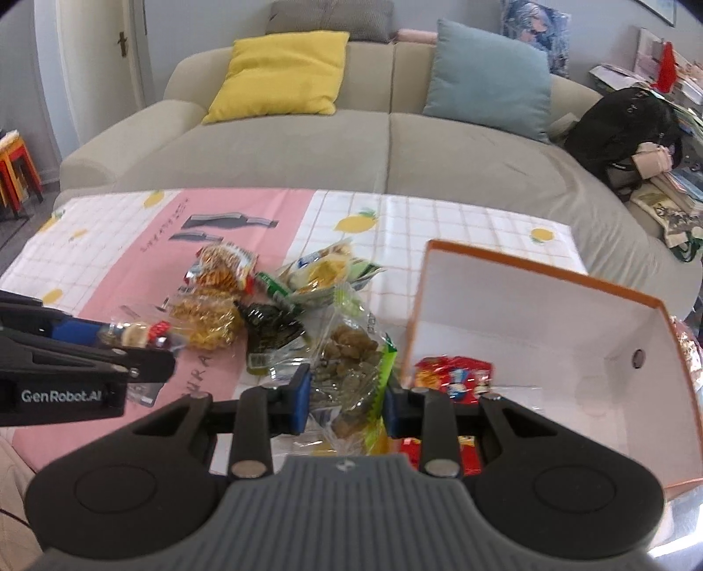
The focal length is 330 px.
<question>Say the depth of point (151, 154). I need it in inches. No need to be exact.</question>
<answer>about 32 in</answer>
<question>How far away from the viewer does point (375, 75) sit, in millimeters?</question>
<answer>about 1001 mm</answer>
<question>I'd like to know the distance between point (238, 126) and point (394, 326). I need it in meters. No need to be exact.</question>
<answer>about 0.83 m</answer>
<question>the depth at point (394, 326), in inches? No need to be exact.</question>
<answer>about 15 in</answer>
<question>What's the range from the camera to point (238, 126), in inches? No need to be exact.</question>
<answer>about 34 in</answer>
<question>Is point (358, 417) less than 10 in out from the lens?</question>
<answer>yes</answer>
